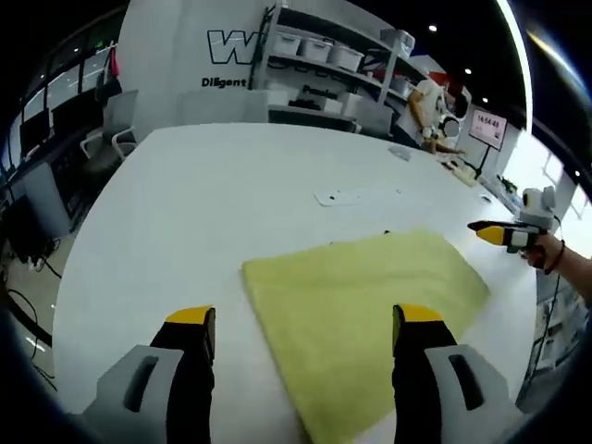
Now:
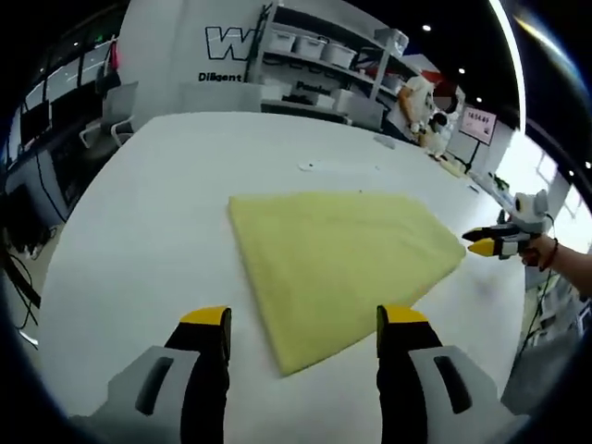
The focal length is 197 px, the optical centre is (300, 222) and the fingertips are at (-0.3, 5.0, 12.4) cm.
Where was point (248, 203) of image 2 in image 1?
[266, 267]
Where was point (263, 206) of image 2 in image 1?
[283, 272]
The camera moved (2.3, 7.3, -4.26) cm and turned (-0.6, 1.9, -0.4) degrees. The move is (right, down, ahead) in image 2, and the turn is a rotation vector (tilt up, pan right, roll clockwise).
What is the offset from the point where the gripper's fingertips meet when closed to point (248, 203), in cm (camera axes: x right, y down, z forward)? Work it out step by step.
In image 1: (266, 267)
Lens distortion: small
Without the rotation = (266, 267) rotated by (0.6, -1.9, 0.4) degrees = (259, 265)
Disparity in y = 265 - 203 = 62 px
Pixels from centre = 265 - 222 = 43 px
Depth = (focal length * move down - pixels from centre * move ahead) / disparity = (197 * 7.3 - 43 * (-4.26)) / 62 = (1438.1 - (-183.18)) / 62 = 1621.28 / 62 = 26.1 cm
Right of the camera ≈ -7.1 cm
Down from the camera ≈ -2.6 cm
Offset = (right, down, depth) - fingertips = (-7.1, -2.6, 26.1) - (-0.3, 5.0, 12.4) = (-6.8, -7.6, 13.7) cm
Between the fingers? no
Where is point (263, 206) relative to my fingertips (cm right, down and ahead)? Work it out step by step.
In image 1: (283, 272)
Lens distortion: small
Without the rotation = (283, 272) rotated by (0.6, -1.9, 0.4) degrees = (276, 270)
Disparity in y = 270 - 206 = 64 px
Pixels from centre = 270 - 222 = 48 px
Depth = (focal length * move down - pixels from centre * move ahead) / disparity = (197 * 7.3 - 48 * (-4.26)) / 64 = (1438.1 - (-204.48)) / 64 = 1642.58 / 64 = 25.7 cm
Right of the camera = (x - centre x) * depth / focal length = (263 - 300) * 25.7 / 197 = -4.8 cm
Down from the camera = (y - centre y) * depth / focal length = (206 - 222) * 25.7 / 197 = -2.1 cm
Offset = (right, down, depth) - fingertips = (-4.8, -2.1, 25.7) - (-0.3, 5.0, 12.4) = (-4.5, -7.1, 13.3) cm
Between the fingers? no
